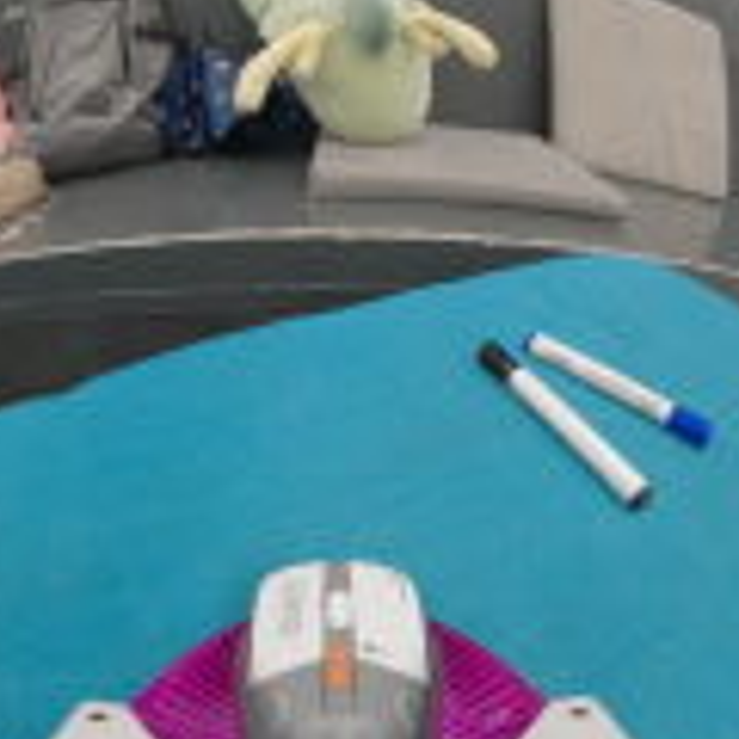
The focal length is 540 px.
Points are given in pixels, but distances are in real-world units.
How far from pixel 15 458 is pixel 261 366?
0.170m

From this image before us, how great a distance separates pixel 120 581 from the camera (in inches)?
8.08

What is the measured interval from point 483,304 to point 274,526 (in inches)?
10.96

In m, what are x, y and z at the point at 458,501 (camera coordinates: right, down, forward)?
(0.045, 0.065, 0.259)

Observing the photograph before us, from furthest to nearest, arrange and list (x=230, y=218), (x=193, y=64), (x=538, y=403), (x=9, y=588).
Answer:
(x=193, y=64) → (x=230, y=218) → (x=538, y=403) → (x=9, y=588)

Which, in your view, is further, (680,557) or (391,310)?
(391,310)

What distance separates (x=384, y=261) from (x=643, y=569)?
44.9cm

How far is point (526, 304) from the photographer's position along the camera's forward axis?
0.450 m

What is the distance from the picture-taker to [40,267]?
563 millimetres

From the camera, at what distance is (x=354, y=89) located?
0.743 metres

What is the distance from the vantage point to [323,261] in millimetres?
597

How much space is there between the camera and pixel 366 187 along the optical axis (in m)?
0.680

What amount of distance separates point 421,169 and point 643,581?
0.619m

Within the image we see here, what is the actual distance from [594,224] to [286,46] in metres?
0.494

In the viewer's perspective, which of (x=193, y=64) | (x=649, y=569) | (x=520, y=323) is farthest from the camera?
(x=193, y=64)

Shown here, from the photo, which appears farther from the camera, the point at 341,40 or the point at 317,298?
the point at 341,40

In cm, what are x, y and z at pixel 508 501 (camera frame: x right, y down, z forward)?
(7.1, 6.5, 26.0)

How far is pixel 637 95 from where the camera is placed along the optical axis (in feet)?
3.088

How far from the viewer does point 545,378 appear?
0.355 meters

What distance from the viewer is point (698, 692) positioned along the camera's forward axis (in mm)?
167

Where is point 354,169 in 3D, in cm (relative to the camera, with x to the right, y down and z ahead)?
(-1.8, -27.1, 69.3)

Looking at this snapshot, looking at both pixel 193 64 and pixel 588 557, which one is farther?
pixel 193 64

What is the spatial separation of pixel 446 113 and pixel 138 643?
1125 millimetres
